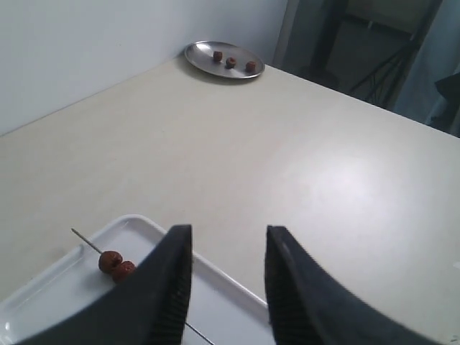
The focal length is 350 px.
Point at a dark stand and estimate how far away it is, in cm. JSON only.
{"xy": [359, 43], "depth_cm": 244.2}
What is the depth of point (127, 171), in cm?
53.0
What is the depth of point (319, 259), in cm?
45.3
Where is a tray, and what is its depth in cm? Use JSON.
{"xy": [58, 288], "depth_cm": 37.4}
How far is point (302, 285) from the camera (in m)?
0.080
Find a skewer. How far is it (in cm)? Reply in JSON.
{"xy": [87, 241], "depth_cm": 41.9}
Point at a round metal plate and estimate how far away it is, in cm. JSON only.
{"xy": [237, 52], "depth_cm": 96.3}
